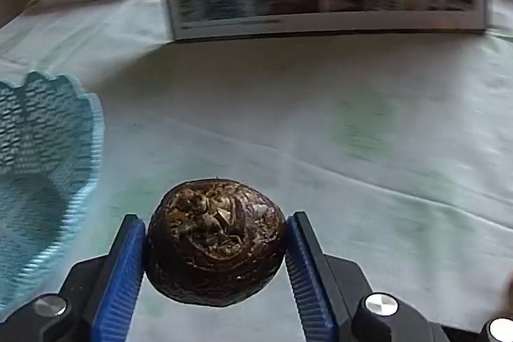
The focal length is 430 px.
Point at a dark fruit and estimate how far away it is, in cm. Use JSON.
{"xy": [217, 235], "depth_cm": 10.7}
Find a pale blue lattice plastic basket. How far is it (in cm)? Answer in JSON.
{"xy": [18, 148], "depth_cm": 31.6}
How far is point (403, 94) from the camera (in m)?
0.279
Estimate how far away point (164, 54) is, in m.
0.390
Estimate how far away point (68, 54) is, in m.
0.440
